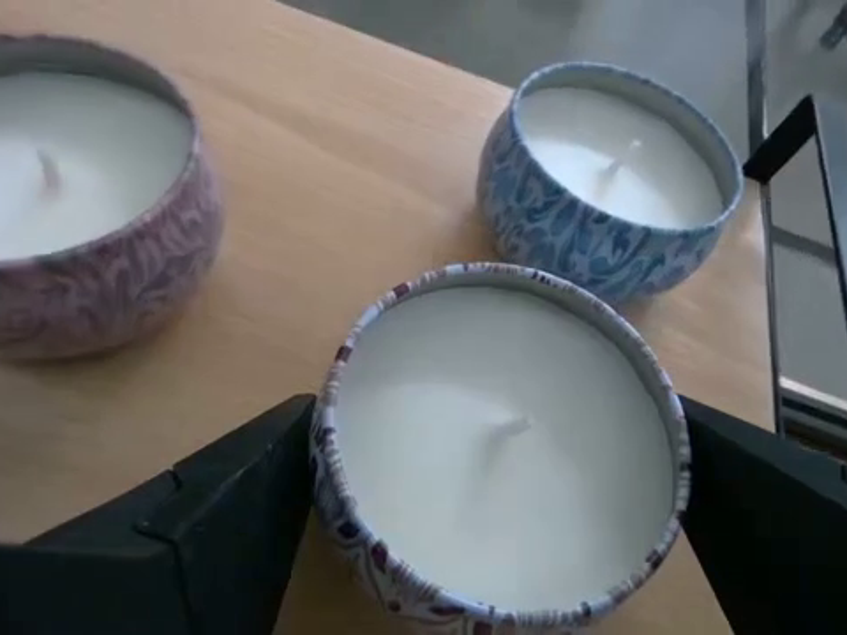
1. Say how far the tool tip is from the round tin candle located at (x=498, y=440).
1.6 cm.
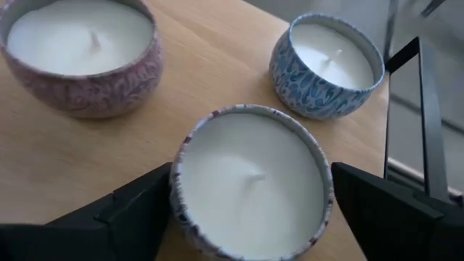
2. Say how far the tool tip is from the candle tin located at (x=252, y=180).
2.5 cm.
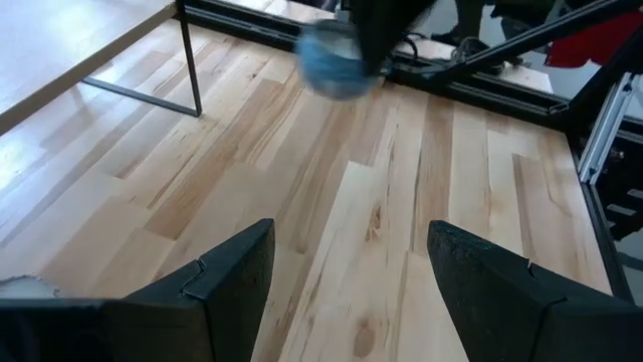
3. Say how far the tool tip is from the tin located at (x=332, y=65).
14.2 cm.
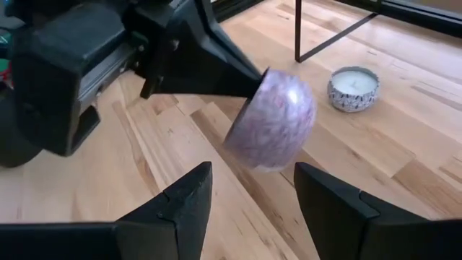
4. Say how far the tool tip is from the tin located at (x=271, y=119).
2.6 cm.
